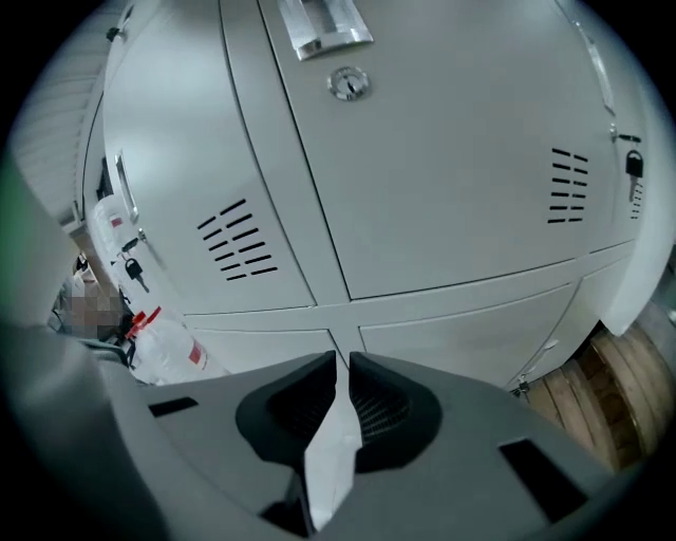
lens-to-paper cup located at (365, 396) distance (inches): Not found.
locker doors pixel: (445, 159)
